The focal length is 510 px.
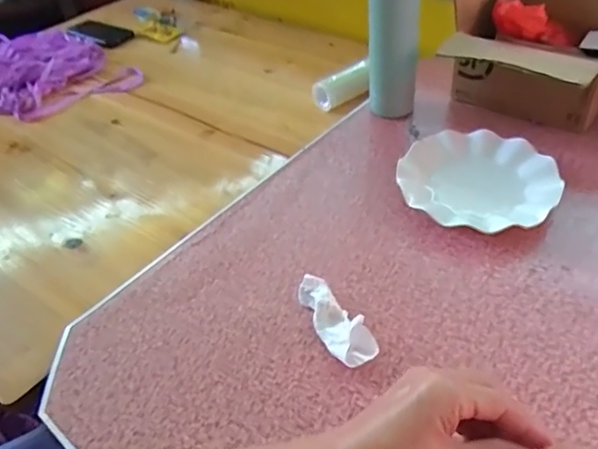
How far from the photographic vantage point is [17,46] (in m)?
0.930

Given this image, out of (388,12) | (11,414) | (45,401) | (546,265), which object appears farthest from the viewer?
(11,414)

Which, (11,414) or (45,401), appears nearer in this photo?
(45,401)

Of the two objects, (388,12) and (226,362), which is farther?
(388,12)

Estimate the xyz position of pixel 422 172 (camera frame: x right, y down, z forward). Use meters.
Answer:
(0.151, -0.063, 0.627)

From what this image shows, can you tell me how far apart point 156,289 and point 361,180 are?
11.11 inches

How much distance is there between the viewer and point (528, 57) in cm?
64.6

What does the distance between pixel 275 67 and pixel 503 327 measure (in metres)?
0.616

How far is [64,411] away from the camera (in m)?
0.464

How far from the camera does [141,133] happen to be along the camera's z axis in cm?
75.6

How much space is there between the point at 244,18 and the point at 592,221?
2.680 ft

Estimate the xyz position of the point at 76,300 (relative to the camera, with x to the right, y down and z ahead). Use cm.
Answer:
(-28.4, 9.7, 65.9)

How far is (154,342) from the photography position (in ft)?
1.663

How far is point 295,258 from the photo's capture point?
1.848ft

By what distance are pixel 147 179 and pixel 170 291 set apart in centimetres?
22.6

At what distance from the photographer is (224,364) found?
1.578 feet

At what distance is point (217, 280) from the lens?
1.827 ft

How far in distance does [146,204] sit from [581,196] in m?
0.547

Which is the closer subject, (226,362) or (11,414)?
(226,362)

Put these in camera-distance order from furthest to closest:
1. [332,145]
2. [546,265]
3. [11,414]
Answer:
[11,414] > [332,145] > [546,265]

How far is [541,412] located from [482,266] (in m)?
0.161

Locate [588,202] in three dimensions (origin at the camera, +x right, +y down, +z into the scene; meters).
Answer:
(0.332, -0.025, 0.586)

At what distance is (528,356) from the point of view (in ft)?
1.497
